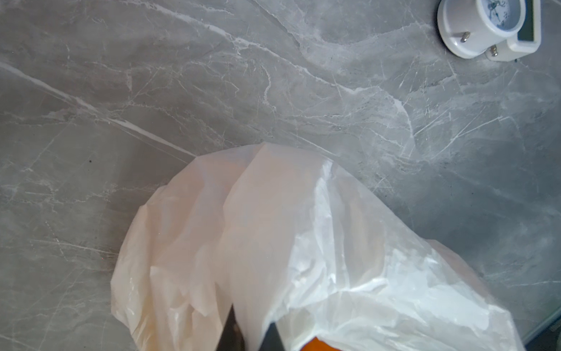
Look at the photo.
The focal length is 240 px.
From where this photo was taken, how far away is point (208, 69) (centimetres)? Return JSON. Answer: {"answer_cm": 25.2}
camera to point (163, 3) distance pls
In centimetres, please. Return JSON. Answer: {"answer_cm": 23.7}
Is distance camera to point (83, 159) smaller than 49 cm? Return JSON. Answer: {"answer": true}
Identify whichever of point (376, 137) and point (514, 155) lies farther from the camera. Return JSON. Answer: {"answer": "point (514, 155)"}
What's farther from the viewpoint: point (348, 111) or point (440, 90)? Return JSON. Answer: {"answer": "point (440, 90)"}
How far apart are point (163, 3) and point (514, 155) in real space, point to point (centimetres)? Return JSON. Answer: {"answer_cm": 51.0}
